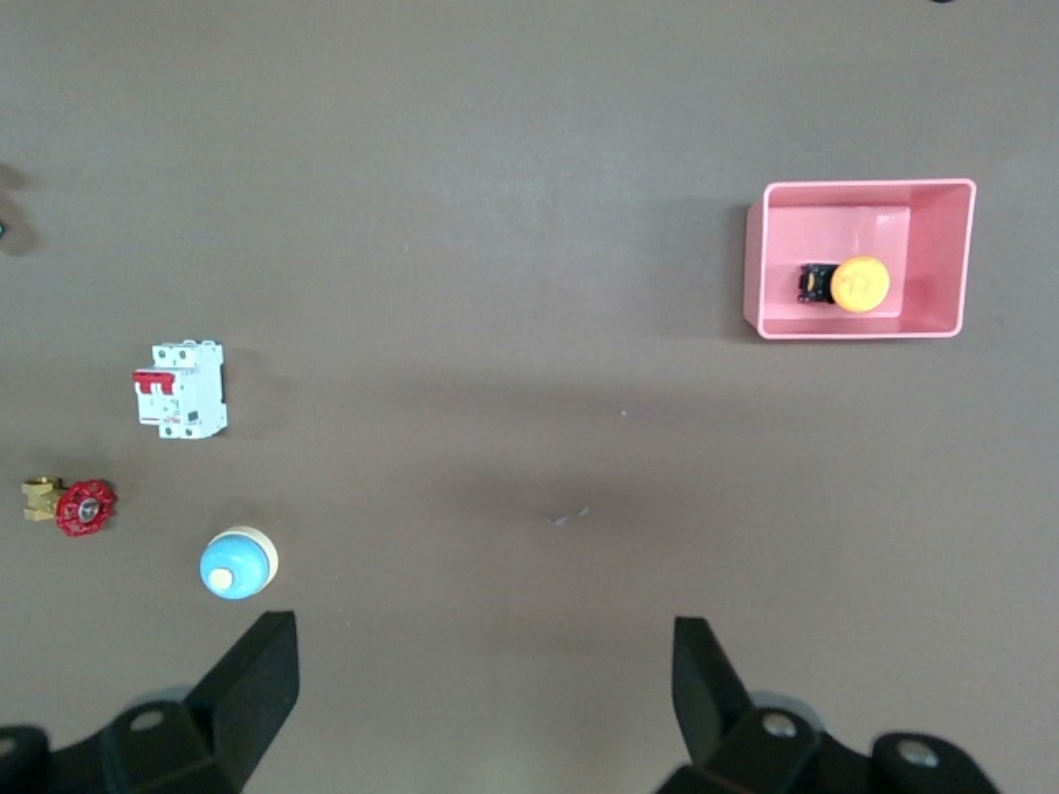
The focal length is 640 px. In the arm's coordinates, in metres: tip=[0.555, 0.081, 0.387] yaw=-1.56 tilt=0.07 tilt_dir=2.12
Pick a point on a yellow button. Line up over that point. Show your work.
Yellow button: pixel (857, 282)
Spot straight below the gripper: (545, 399)
Error right in the picture ≈ 0.220 m
Error up in the picture ≈ 0.095 m
Picture right, in the arm's axes = (cos(yaw), sin(yaw)) = (cos(-1.56), sin(-1.56)) = (0.011, -1.000)
Picture up, in the arm's axes = (-sin(yaw), cos(yaw)) = (1.000, 0.011)
Move = error right × picture right + error up × picture up = 0.220 × (0.011, -1.000) + 0.095 × (1.000, 0.011) = (0.097, -0.219) m
Target = tip + move = (0.555, 0.081) + (0.097, -0.219) = (0.652, -0.138) m
Distance to move = √(0.097² + (-0.219)²) = 0.240 m
Already lined up (within 0.02 m)? 0.240 ≥ 0.02, so no
